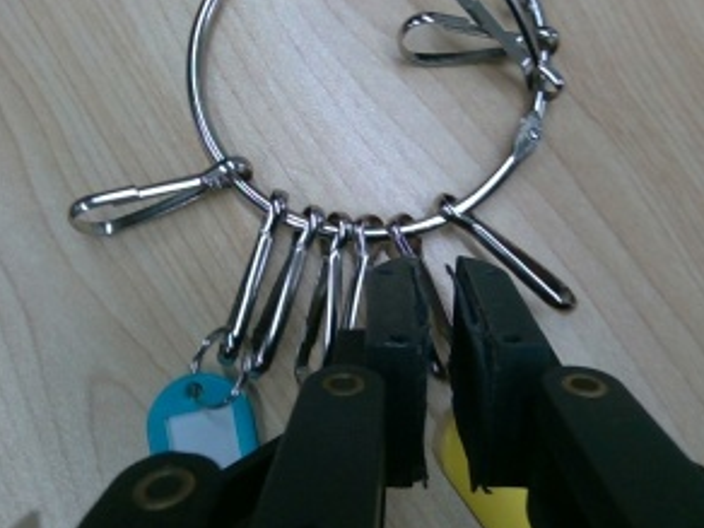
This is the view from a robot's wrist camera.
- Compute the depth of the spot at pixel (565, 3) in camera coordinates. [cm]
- 12.9 centimeters
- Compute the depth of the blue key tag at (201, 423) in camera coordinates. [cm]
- 11.1 centimeters
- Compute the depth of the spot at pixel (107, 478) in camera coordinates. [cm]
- 11.2 centimeters
